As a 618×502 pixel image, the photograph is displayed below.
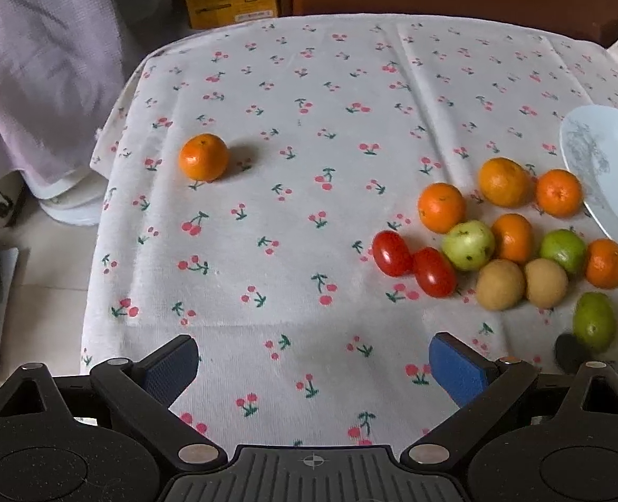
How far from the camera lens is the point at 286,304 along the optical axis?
8.24 inches

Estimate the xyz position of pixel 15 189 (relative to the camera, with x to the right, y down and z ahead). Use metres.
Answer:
(-0.632, -0.130, 0.666)

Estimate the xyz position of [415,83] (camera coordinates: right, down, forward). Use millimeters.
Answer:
(91, -144, 309)

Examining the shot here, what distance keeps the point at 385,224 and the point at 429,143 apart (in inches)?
3.22

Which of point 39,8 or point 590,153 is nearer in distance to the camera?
point 590,153

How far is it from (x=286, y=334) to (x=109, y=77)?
1.502 ft

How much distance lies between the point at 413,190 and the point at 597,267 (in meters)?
0.13

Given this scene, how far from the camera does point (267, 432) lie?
174mm

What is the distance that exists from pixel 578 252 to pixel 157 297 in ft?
0.81

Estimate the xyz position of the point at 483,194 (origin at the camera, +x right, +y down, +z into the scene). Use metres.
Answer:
(0.117, -0.037, 0.244)

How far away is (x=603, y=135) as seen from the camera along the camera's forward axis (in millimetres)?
272

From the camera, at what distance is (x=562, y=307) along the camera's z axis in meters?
0.20

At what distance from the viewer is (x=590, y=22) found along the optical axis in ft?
1.12

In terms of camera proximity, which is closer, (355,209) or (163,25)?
(355,209)

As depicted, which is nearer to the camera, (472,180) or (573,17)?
(472,180)

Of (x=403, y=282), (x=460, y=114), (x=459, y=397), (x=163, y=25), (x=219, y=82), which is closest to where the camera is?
(x=459, y=397)

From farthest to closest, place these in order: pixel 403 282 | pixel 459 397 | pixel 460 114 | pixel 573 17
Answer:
pixel 573 17
pixel 460 114
pixel 403 282
pixel 459 397

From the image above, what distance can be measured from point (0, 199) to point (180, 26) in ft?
1.67

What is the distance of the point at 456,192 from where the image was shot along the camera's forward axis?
215 millimetres

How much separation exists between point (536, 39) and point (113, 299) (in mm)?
491

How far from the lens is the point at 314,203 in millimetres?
245

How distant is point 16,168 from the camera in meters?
0.54

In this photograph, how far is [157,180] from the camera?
0.846 feet
